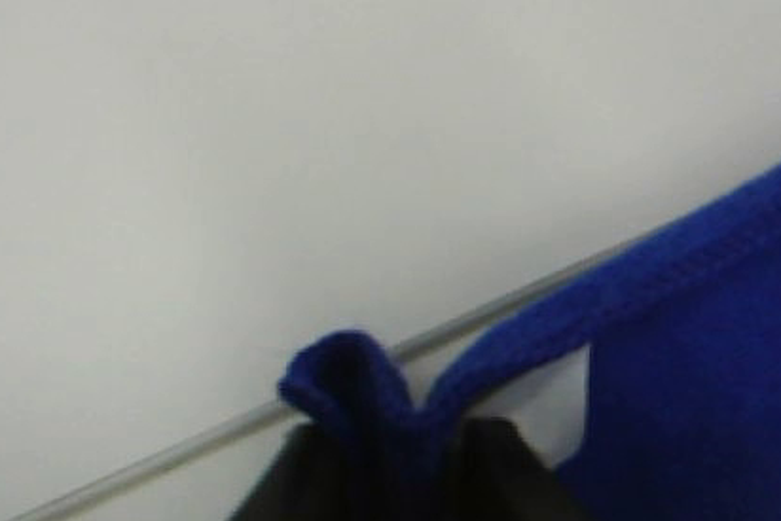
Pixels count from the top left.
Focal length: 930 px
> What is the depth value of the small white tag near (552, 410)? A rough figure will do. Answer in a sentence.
The camera is separated from the small white tag near (552, 410) by 148 millimetres.
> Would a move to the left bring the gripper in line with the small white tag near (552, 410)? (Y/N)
N.
